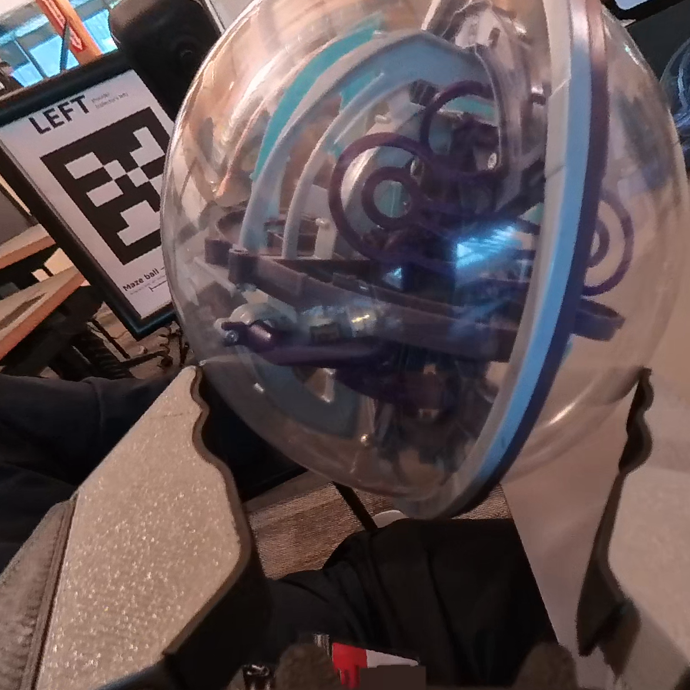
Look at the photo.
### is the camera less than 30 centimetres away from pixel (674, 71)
No

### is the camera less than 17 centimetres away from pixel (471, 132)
Yes

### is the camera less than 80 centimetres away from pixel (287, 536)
No

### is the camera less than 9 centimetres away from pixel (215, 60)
No

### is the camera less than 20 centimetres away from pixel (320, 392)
Yes

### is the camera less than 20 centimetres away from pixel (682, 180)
Yes

